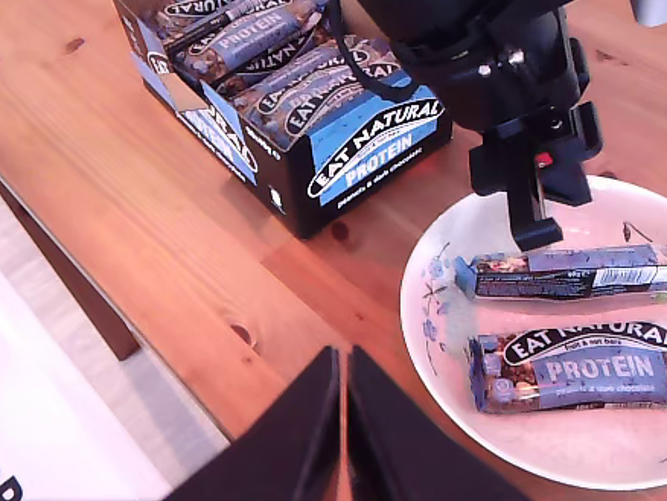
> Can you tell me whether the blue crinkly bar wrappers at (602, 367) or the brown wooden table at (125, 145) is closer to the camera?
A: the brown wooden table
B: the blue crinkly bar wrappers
B
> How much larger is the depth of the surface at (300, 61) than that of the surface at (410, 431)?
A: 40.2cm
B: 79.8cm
A
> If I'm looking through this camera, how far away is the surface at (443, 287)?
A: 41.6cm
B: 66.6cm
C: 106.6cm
A
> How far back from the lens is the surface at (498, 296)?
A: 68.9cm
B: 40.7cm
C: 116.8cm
B
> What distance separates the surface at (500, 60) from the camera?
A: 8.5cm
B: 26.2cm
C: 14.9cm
B
